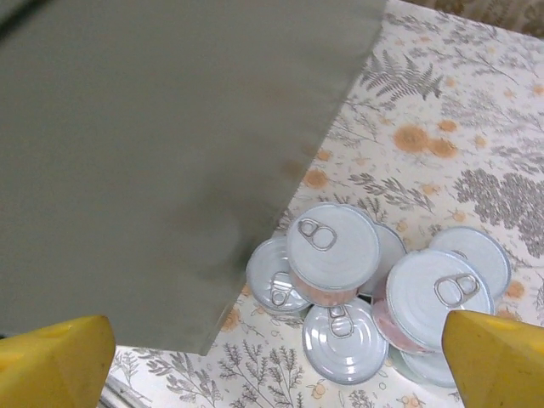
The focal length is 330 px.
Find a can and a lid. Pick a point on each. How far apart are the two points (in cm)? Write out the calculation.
Can: at (333, 242), depth ≈ 26.1 cm
Lid: at (344, 344), depth ≈ 28.6 cm
Difference in the image plane ≈ 9.3 cm
Depth difference = 28.6 − 26.1 = 2.5 cm
Total distance = √(difference in the image plane² + depth difference²) = √(9.3² + 2.5²) = 9.6 cm
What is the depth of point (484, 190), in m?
0.405
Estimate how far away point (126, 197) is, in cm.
14.1
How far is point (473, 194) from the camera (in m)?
0.404
